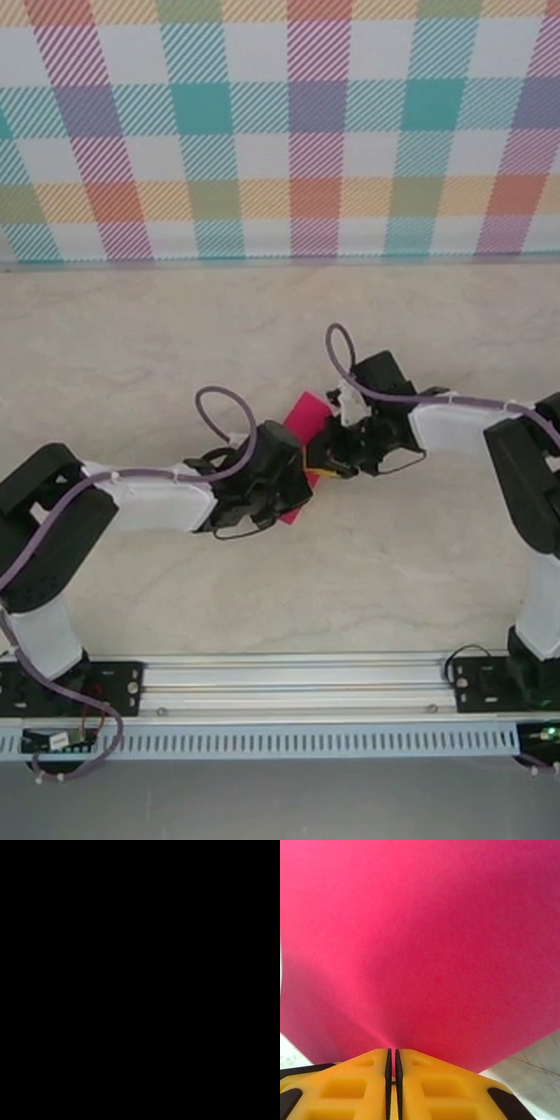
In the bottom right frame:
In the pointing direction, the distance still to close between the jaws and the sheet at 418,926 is 2.2 cm.
